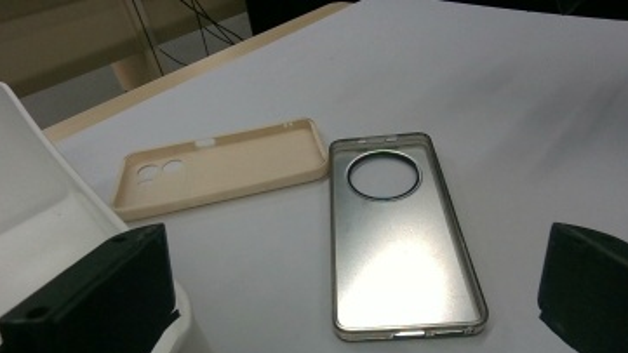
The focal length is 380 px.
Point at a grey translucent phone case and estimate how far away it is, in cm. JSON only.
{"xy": [406, 284], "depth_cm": 21.6}
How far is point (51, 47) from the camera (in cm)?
136.7
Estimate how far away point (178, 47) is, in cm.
209.1
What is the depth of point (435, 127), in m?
0.333
